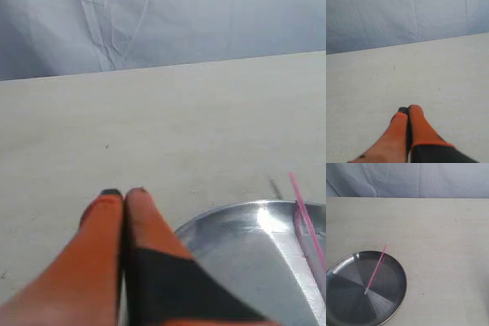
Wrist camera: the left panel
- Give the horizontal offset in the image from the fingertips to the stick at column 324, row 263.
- Probably 6.3 in to the right.
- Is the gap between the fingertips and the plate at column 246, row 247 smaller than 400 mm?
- Yes
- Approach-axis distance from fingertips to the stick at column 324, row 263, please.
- 6.4 in forward.
